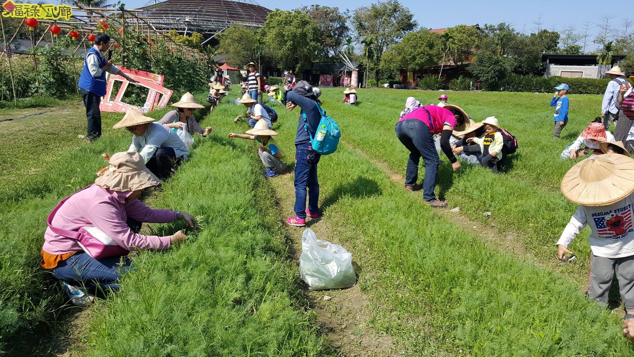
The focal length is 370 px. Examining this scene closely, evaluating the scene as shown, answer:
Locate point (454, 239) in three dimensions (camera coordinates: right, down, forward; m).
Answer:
(1.44, 0.64, 3.85)

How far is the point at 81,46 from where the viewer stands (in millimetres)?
18562

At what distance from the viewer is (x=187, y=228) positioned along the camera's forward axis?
3.48 m

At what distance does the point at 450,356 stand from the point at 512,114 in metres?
14.6

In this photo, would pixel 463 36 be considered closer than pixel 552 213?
No

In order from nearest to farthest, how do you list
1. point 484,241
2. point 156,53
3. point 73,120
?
point 484,241
point 73,120
point 156,53

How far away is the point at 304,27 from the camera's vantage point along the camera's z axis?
5578cm

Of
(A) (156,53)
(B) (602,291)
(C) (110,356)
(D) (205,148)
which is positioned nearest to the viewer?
(C) (110,356)

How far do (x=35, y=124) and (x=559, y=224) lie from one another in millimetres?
10756

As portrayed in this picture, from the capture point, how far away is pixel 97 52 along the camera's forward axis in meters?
6.91

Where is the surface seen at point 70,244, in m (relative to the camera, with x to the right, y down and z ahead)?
(-1.93, 0.52, 2.87)

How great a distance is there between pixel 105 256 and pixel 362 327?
7.01 ft

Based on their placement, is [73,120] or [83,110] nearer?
[73,120]

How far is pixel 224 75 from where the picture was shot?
124 ft

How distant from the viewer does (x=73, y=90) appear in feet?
46.6

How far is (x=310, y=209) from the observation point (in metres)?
4.95

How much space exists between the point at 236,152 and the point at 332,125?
8.62 ft

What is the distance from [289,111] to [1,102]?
912 cm

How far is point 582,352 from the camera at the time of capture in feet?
7.41

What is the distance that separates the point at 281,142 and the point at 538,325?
7.67 meters

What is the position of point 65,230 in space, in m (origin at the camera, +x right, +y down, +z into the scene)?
(-1.96, 0.41, 2.85)

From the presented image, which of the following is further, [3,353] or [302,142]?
[302,142]

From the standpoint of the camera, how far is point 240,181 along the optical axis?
495 cm
